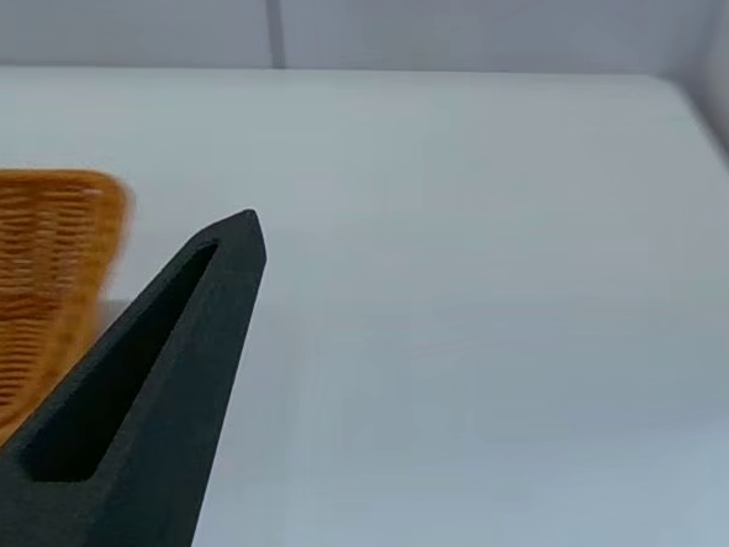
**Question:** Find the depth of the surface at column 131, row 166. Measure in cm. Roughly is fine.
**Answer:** 57 cm from the camera.

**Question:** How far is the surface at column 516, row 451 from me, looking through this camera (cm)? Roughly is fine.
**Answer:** Depth: 37 cm.

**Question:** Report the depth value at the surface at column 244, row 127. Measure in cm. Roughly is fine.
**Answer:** It's 61 cm away.

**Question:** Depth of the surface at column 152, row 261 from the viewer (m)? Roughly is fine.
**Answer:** Roughly 0.49 m from the viewpoint.

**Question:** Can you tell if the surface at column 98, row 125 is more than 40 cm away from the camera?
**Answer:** Yes

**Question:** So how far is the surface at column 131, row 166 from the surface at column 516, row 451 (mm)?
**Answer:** Somewhere around 345 mm.

